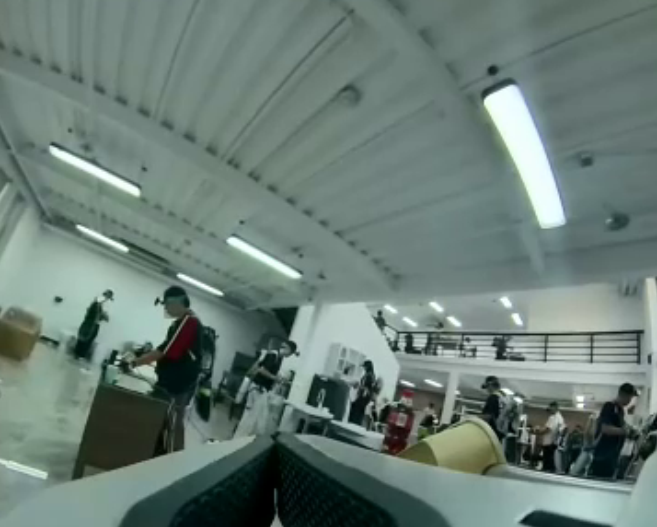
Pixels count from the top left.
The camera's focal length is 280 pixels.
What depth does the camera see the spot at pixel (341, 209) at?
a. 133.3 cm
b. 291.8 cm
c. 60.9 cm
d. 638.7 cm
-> b.
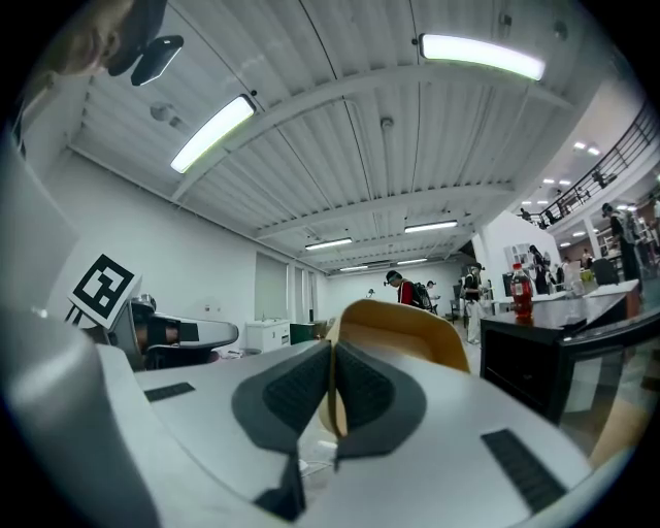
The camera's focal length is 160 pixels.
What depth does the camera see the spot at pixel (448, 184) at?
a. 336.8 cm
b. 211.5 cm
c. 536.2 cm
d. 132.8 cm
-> b.
